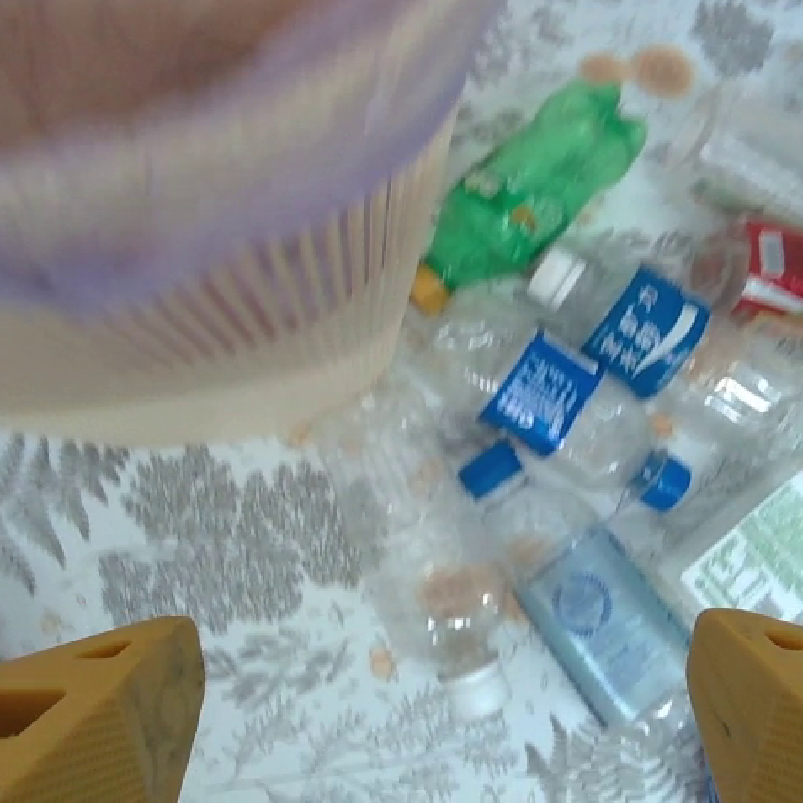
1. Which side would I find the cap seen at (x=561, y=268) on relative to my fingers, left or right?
right
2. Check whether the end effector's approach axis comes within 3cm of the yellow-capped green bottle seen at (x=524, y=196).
no
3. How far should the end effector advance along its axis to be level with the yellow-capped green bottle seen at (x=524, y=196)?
roughly 0.293m
